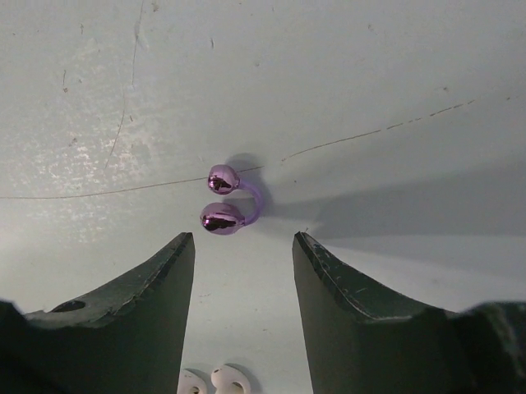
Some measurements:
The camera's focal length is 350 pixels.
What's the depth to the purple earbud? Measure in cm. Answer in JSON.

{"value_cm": 15.4}

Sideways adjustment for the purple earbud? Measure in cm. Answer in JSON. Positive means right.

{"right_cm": -0.9}

